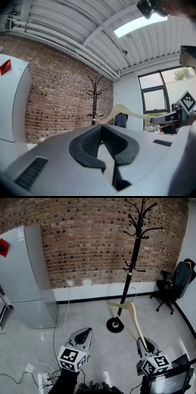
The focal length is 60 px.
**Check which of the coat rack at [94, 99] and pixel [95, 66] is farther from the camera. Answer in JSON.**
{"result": "pixel [95, 66]"}

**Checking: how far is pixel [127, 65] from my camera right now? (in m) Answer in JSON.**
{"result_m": 2.1}

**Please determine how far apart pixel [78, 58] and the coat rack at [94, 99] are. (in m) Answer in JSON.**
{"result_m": 1.4}

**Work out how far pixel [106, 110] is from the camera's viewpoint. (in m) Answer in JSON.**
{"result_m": 2.2}

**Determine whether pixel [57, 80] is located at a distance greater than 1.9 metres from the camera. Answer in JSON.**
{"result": false}

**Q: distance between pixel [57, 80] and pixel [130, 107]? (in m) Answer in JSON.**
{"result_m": 2.4}

